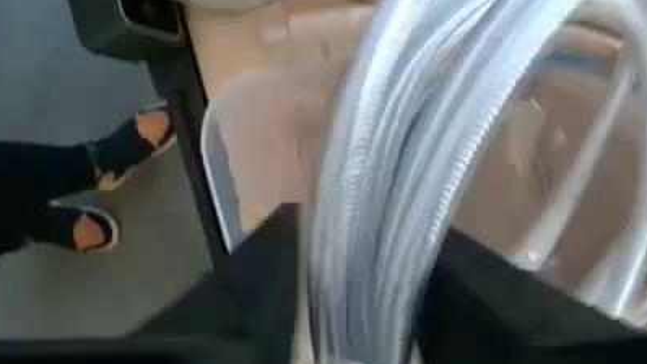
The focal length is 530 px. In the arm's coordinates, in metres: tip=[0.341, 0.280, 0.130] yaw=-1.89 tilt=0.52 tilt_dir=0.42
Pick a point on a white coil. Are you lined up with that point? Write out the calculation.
White coil: at (361, 221)
Going straight down, the gripper lands at: (355, 222)
Gap right in the image ≈ 0.007 m
Gap up in the image ≈ 0.004 m
Image right, in the arm's axes = (cos(yaw), sin(yaw)) = (cos(-1.89), sin(-1.89)) = (-0.314, -0.949)
Image up, in the arm's axes = (-sin(yaw), cos(yaw)) = (0.949, -0.314)
Move = gap right × image right + gap up × image up = 0.007 × (-0.314, -0.949) + 0.004 × (0.949, -0.314) = (0.002, -0.008) m
Target = tip + move = (0.341, 0.280) + (0.002, -0.008) = (0.343, 0.272) m
Length of the move = √(0.002² + (-0.008)²) = 0.008 m
Lined up (within 0.02 m)? 0.008 < 0.02, so yes
